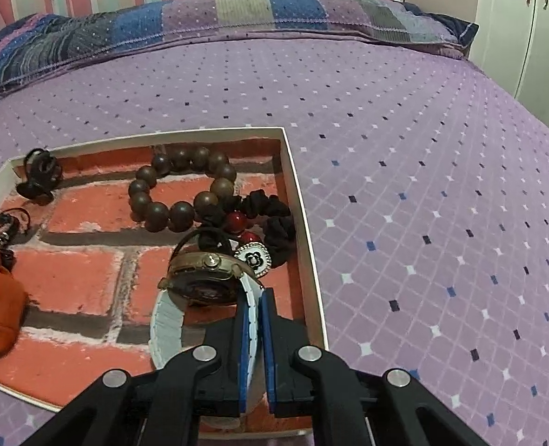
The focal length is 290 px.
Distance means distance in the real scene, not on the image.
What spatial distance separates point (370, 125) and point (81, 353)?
1.249 feet

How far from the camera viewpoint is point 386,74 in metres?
0.52

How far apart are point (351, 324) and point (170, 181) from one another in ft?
0.64

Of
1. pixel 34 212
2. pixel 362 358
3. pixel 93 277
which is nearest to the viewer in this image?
pixel 362 358

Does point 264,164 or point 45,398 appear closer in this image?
point 45,398

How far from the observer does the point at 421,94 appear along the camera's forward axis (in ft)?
1.48

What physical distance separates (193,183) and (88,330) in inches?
6.04

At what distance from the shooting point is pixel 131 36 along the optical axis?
642 millimetres

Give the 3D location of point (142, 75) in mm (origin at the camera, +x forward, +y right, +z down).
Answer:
(496, -267, -309)

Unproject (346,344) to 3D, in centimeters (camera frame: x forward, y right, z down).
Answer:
(15.7, 4.4, 7.2)

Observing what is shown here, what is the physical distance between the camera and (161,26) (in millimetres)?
650

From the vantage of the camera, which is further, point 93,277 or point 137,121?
point 137,121

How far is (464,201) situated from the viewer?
249 millimetres

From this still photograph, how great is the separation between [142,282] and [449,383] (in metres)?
0.21

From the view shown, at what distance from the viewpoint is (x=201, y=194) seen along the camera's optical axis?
212mm

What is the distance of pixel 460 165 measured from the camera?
0.29 m

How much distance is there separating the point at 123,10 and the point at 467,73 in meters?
1.38

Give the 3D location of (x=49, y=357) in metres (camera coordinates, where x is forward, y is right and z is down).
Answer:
(0.130, -0.145, 0.089)

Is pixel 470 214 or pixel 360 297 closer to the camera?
pixel 360 297

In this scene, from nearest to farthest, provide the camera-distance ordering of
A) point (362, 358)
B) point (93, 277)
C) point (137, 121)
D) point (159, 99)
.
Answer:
point (362, 358)
point (93, 277)
point (137, 121)
point (159, 99)

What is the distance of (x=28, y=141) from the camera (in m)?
0.33

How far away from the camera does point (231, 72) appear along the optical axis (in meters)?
0.47

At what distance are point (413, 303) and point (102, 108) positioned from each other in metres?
0.49
